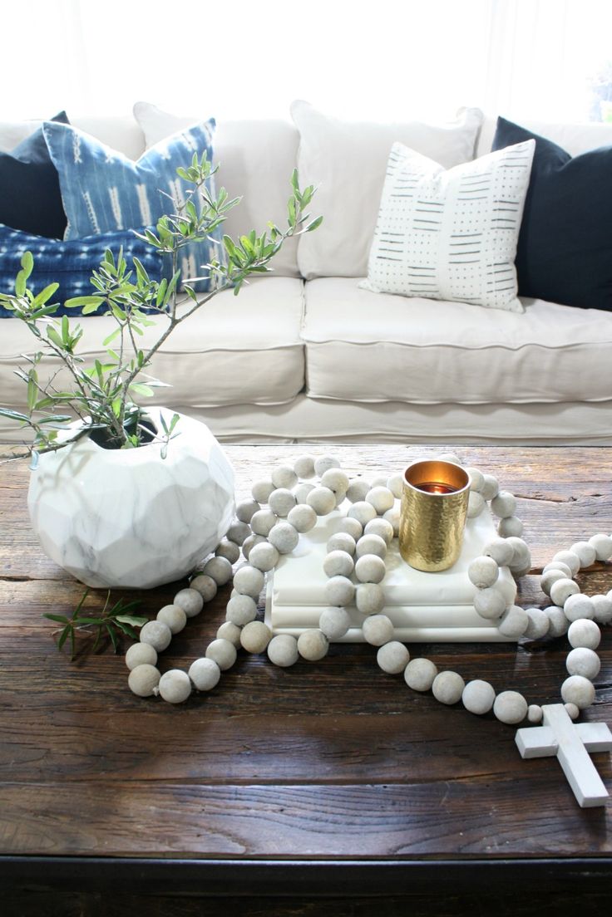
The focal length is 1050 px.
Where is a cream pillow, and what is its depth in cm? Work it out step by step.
Pixel: (361, 178)
Edges: (298, 264), (466, 108)
Size in pixels = sqrt((466 - 298)^2 + (264 - 108)^2) = 229 px
True size ≈ 74.0 cm
Distance from the camera = focal length * true size / size in pixels = 1050 * 74.0 / 229 = 339.3 cm
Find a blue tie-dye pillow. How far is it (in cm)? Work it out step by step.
Pixel: (129, 185)
Edges: (51, 158), (219, 229)
Size in pixels = sqrt((219 - 51)^2 + (229 - 158)^2) = 182 px
True size ≈ 54.4 cm
Distance from the camera = focal length * true size / size in pixels = 1050 * 54.4 / 182 = 313.8 cm
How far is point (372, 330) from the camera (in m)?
3.00
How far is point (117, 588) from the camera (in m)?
1.95
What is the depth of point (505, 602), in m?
1.83
